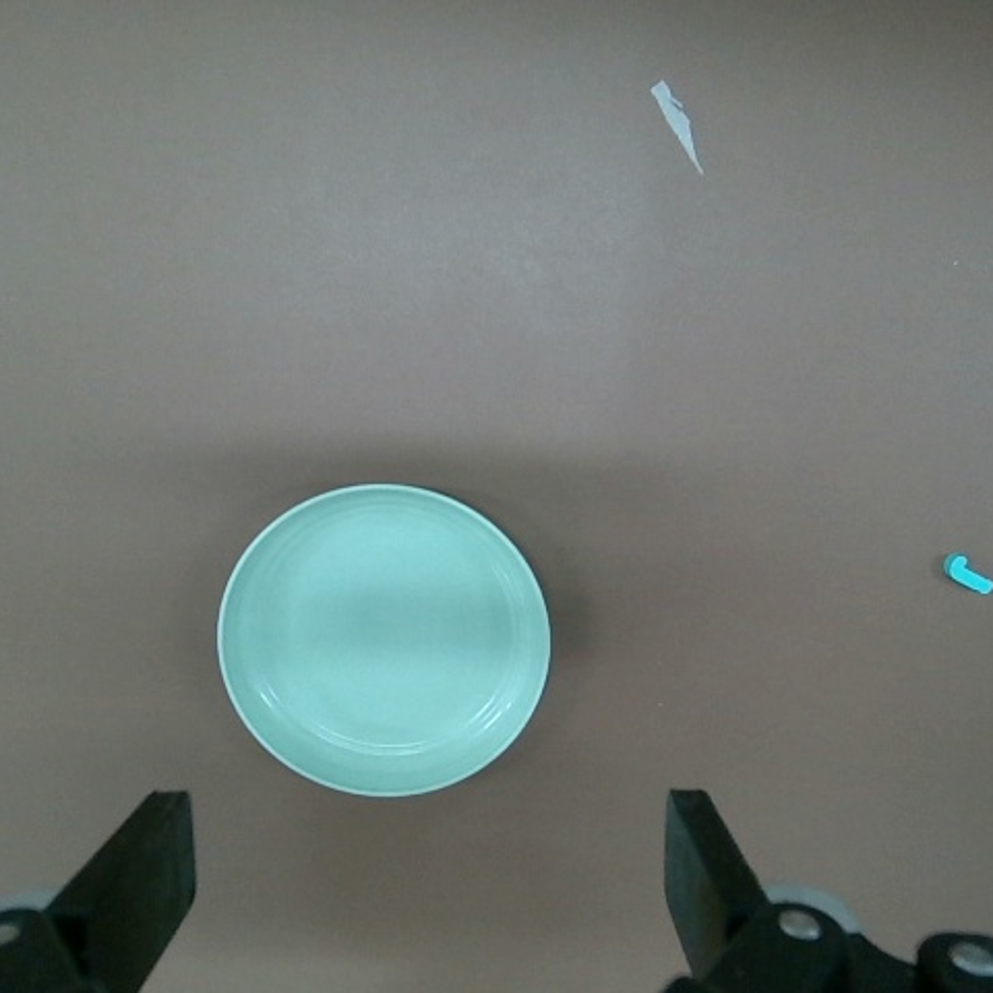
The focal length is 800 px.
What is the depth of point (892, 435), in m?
0.485
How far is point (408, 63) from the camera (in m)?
0.438
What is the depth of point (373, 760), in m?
0.509
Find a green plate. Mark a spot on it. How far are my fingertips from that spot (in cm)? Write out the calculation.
Where the fingertips would meet: pixel (431, 808), depth ≈ 16.4 cm
Green plate: pixel (385, 619), depth ≈ 49.8 cm
Ahead = object depth - fingertip depth = 49.8 - 16.4 = 33.4 cm
Right of the fingertips ≈ -4.9 cm
Down from the fingertips ≈ 0.9 cm
Total distance = √(ahead² + right² + down²) = √(33.4² + (-4.9)² + 0.9²) = 33.8 cm
